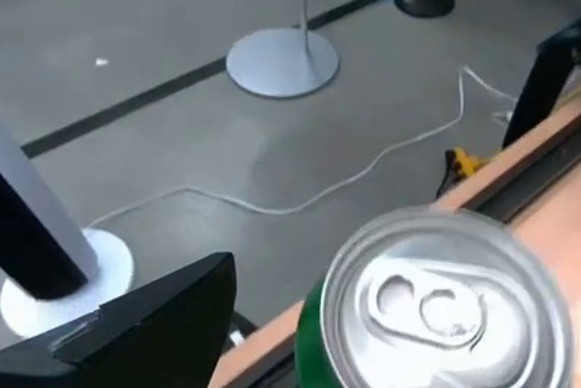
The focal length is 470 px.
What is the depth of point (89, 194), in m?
1.339
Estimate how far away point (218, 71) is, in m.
1.699
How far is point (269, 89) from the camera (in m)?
1.634
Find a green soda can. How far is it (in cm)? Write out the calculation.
Position in the image: (433, 350)
Edges: (298, 330), (570, 330)
Apparent span = 570 − 298 = 272 px
Actual span ≈ 5.8 cm
Depth = focal length × actual span ÷ apparent span = 470 × 5.8 ÷ 272 = 10.0 cm
